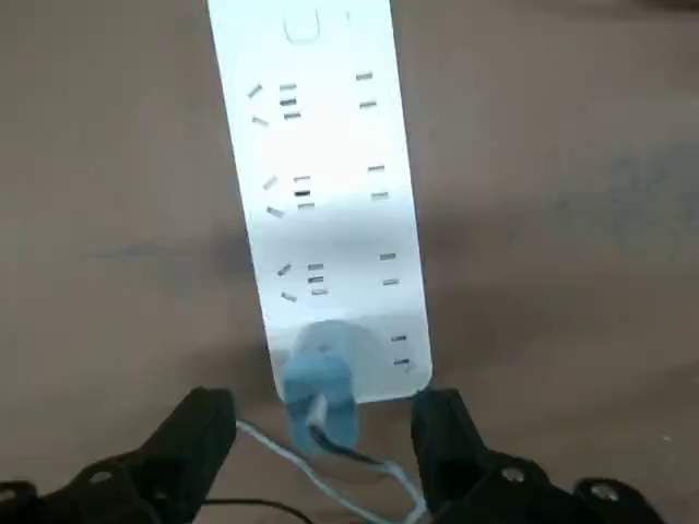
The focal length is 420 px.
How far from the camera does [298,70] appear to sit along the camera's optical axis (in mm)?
191

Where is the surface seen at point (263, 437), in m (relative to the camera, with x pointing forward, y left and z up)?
(0.243, 0.051, -0.099)

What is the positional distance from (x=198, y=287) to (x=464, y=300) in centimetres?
14.6

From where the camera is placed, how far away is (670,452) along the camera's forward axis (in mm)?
252

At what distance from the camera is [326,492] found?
0.251m

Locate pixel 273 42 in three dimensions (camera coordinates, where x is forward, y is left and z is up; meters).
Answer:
(0.189, 0.036, 0.101)

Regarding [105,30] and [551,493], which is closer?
[551,493]

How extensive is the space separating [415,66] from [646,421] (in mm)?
243

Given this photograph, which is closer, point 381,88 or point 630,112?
point 381,88

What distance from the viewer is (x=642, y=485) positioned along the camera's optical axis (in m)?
0.255

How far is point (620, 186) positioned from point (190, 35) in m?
0.236

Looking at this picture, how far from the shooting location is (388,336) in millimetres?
210

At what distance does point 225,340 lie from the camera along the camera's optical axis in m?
0.234

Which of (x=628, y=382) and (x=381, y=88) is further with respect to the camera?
(x=628, y=382)

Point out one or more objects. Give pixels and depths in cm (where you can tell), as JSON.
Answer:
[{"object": "Apple phone charger", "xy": [319, 402]}, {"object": "thin cable", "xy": [304, 467]}, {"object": "power strip", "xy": [328, 224], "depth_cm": 20.2}]

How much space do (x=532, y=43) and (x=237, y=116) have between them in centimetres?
15.1

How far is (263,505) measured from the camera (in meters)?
0.252

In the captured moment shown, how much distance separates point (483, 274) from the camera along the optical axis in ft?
0.758
